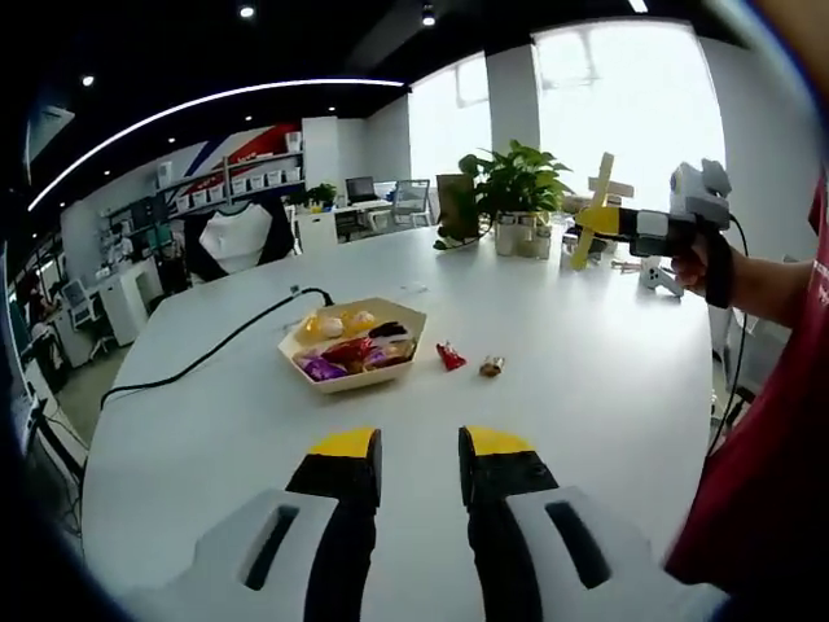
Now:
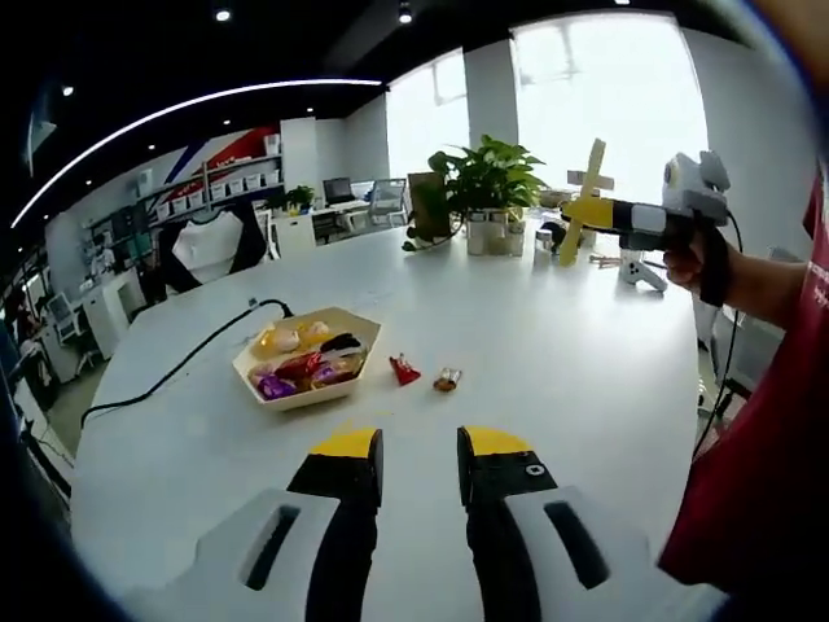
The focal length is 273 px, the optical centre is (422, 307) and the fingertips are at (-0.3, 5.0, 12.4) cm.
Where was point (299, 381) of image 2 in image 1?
[349, 364]
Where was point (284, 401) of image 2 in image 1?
[333, 382]
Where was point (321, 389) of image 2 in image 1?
[371, 372]
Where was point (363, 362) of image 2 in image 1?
[414, 347]
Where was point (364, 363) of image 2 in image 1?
[416, 348]
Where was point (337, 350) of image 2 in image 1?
[385, 336]
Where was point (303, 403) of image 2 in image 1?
[354, 385]
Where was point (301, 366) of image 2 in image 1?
[352, 349]
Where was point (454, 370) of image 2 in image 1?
[497, 357]
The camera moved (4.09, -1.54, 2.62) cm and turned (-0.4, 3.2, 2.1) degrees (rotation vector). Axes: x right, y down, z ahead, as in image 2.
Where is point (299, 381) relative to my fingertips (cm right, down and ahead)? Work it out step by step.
Match in image 1: (349, 364)
Lens distortion: too large to triangulate
Depth ~ 29.4 cm
Right of the camera ~ -14.7 cm
Down from the camera ~ 8.8 cm
From the fingertips = (right, down, depth) - fingertips = (-14.7, 8.8, 29.4) - (-0.3, 5.0, 12.4) = (-14.4, 3.8, 17.0) cm
Between the fingers? no
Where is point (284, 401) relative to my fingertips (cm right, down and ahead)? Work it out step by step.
Match in image 1: (333, 382)
Lens distortion: too large to triangulate
Depth ~ 25.4 cm
Right of the camera ~ -14.9 cm
Down from the camera ~ 10.0 cm
From the fingertips = (right, down, depth) - fingertips = (-14.9, 10.0, 25.4) - (-0.3, 5.0, 12.4) = (-14.6, 5.0, 13.0) cm
Between the fingers? no
